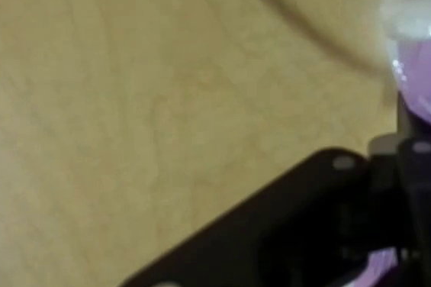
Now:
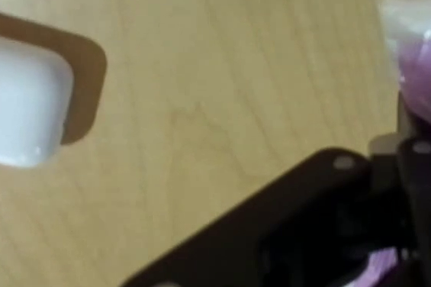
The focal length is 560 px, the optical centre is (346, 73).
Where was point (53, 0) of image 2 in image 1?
out of view
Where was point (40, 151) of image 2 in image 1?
out of view
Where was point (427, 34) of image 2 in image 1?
moved
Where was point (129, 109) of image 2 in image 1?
out of view
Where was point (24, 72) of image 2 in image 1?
out of view
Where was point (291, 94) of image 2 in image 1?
out of view
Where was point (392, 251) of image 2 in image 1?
on the gripper
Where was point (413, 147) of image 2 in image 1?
on the gripper
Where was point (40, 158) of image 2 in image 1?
out of view
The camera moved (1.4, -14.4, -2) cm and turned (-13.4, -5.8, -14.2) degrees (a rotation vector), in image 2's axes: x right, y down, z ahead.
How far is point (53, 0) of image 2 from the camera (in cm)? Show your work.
Same point in image 1: out of view, so can't triangulate
Depth by eye ≈ 19.6 cm
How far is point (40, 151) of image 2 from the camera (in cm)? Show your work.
Same point in image 1: out of view, so can't triangulate
Depth by eye ≈ 19.5 cm
